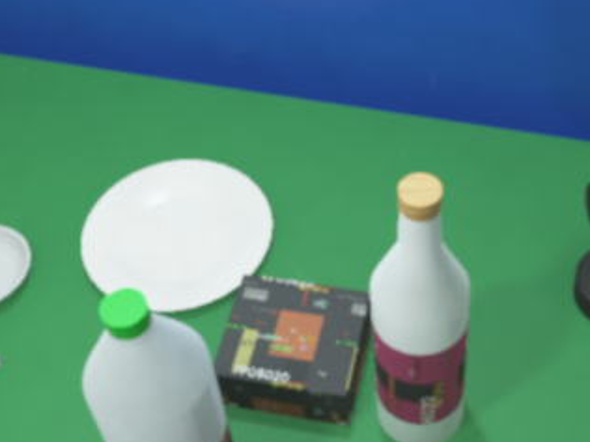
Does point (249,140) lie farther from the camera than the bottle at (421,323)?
yes
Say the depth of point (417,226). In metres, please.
0.758
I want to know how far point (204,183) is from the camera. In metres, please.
1.159
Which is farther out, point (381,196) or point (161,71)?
point (161,71)
